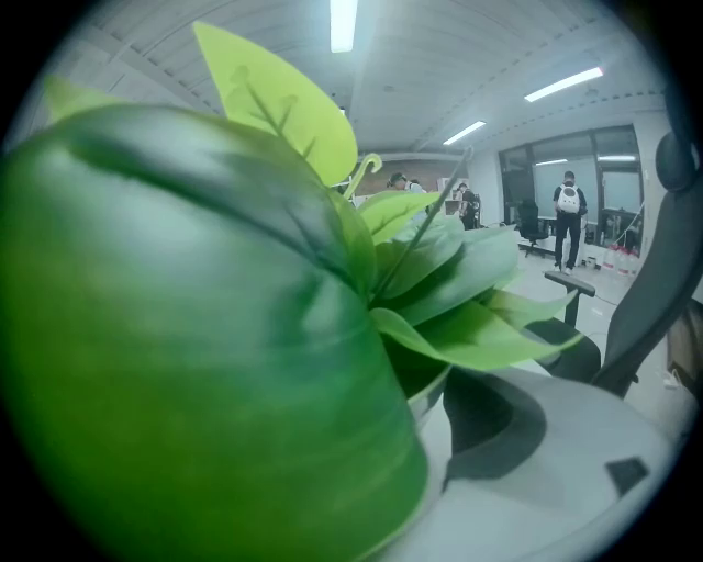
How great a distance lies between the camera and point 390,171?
3.839m

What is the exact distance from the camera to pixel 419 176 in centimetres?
389.8

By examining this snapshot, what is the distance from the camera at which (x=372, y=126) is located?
2604 mm

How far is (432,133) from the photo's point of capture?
2.791 metres

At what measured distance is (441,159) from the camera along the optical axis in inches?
145.64

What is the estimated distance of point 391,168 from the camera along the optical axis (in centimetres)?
381.0

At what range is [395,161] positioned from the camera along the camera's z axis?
375.6 cm

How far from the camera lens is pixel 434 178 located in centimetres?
391.4
